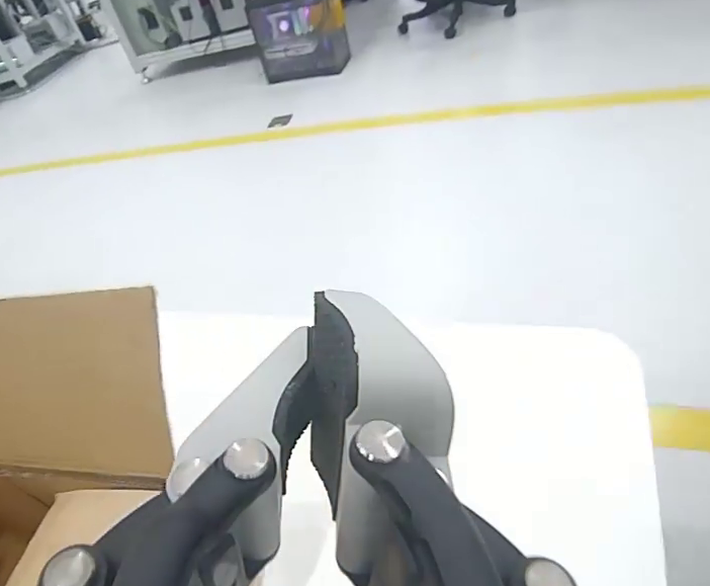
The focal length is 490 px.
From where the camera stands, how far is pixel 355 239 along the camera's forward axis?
5.595 feet

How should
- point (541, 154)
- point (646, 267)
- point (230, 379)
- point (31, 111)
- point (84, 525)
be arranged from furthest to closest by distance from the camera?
1. point (31, 111)
2. point (541, 154)
3. point (646, 267)
4. point (230, 379)
5. point (84, 525)

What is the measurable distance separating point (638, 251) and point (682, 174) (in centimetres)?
41.9

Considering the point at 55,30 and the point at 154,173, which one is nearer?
the point at 154,173

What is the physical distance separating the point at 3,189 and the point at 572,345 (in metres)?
3.249

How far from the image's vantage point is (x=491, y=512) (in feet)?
1.255

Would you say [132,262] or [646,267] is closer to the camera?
[646,267]

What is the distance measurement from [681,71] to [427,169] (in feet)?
3.857

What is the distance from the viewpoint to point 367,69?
2755mm

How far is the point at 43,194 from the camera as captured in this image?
2.511 m

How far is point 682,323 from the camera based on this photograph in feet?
3.986

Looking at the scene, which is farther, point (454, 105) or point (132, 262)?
point (454, 105)

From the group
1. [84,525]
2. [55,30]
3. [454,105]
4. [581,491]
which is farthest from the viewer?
[55,30]

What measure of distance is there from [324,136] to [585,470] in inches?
83.53

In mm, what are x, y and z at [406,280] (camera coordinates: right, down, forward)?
(141, -30, 1512)

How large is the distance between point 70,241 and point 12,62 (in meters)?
3.117

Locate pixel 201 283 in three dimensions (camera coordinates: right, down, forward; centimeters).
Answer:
(-55.9, -2.6, 169.4)

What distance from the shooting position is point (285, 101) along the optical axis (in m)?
2.670

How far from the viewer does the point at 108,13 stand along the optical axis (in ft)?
10.546

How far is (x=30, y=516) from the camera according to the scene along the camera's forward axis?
377 mm

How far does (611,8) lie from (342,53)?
1.453 m

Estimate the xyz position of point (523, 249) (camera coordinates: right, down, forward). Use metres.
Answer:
(0.497, -0.125, 1.514)

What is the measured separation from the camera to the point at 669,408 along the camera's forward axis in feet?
3.468
